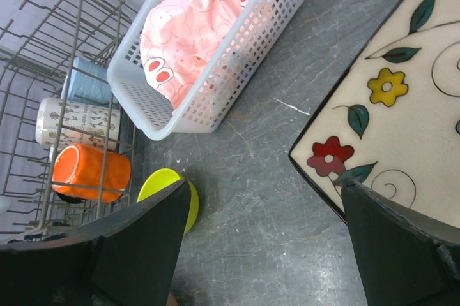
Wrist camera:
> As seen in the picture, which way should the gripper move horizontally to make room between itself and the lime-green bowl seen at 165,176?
Right
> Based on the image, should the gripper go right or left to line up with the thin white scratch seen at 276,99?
Right
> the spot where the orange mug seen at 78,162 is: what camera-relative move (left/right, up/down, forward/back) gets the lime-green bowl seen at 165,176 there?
5.0 inches to the left, 0.9 inches up, 0.7 inches back
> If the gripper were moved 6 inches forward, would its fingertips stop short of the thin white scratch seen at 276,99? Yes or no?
Yes
